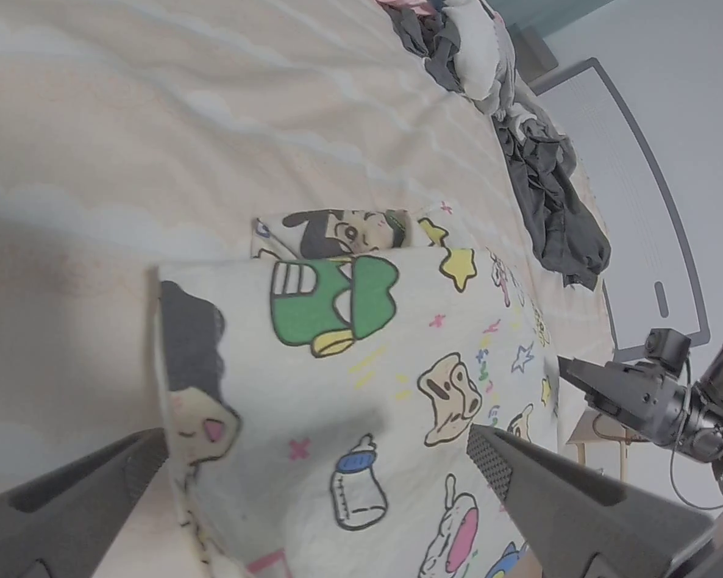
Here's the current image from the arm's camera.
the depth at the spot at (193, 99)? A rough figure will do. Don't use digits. Twelve centimetres.
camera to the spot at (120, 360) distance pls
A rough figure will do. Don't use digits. Eight centimetres.
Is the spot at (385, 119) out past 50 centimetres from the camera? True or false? False.
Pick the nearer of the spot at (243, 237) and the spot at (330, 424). The spot at (330, 424).
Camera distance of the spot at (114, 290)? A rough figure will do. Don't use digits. Nine centimetres.
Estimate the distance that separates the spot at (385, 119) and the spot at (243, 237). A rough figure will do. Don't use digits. Eighteen centimetres.
